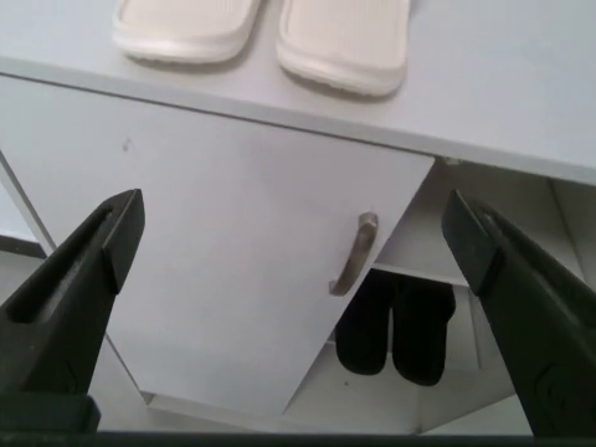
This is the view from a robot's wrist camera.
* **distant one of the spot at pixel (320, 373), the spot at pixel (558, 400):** the spot at pixel (320, 373)
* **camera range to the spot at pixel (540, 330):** 90 mm
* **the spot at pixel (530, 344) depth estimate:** 93 mm
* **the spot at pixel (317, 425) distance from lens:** 697 mm
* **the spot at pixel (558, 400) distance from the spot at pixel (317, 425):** 687 mm
